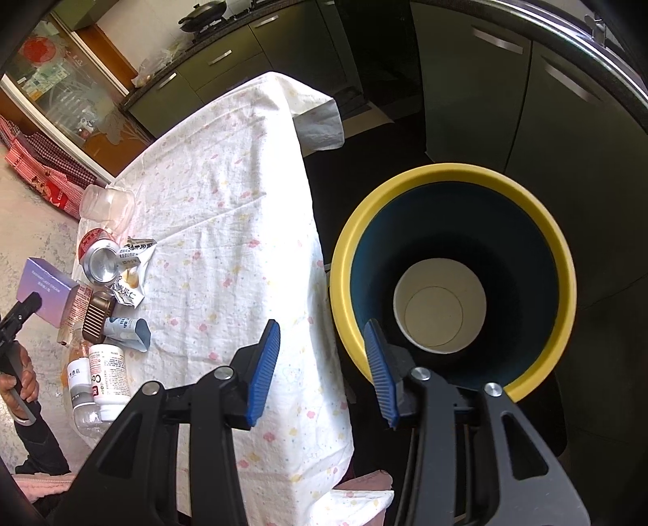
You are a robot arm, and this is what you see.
How far do you reckon pixel (172, 189) is from pixel (354, 299)? Answer in mm. Leave out the unit. -> 275
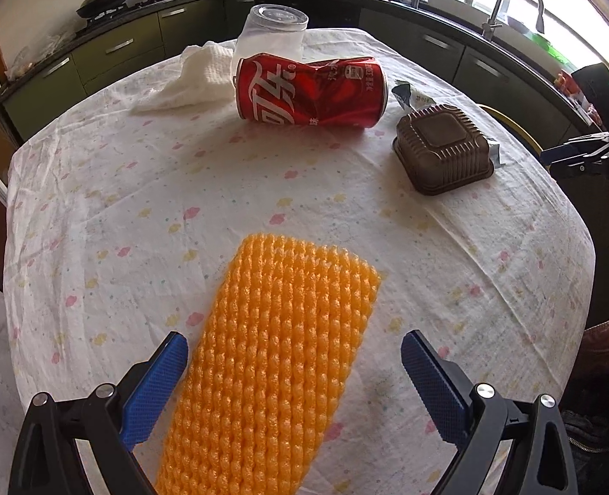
How far do you reckon pixel (452, 84) is from pixel (374, 237)? Answer in mm. Leave out the unit. -> 872
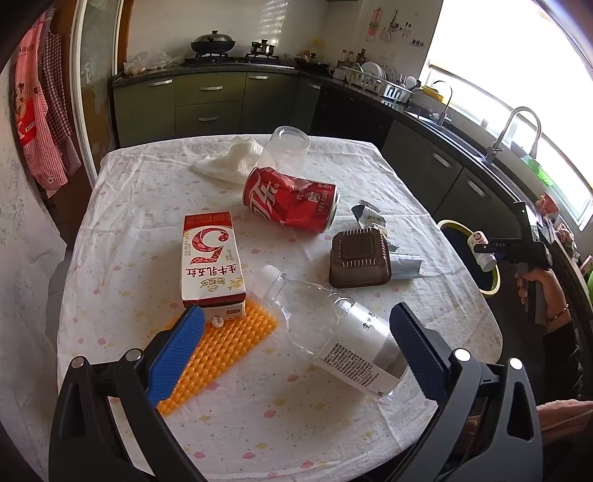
How far do you reckon pixel (338, 278) is from pixel (253, 307)? Answer in mm. Leave out the unit. -> 93
